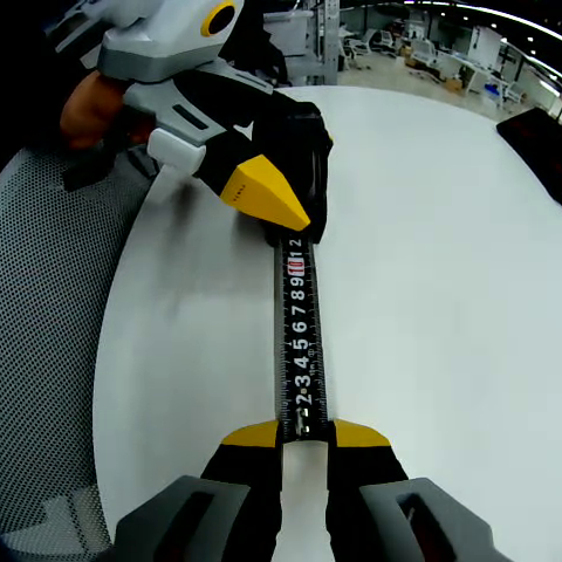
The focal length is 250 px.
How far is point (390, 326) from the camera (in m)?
0.145
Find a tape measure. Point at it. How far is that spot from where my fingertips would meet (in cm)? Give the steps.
Where the fingertips would meet: at (313, 410), depth ≈ 12.5 cm
Tape measure: at (301, 392), depth ≈ 11.3 cm
Forward = object depth - fingertip depth = 11.3 - 12.5 = -1.2 cm
Right of the fingertips ≈ -0.6 cm
Down from the fingertips ≈ -1.6 cm
Total distance = √(forward² + right² + down²) = √((-1.2)² + (-0.6)² + (-1.6)²) = 2.1 cm
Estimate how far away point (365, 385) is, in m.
0.131
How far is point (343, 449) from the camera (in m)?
0.081
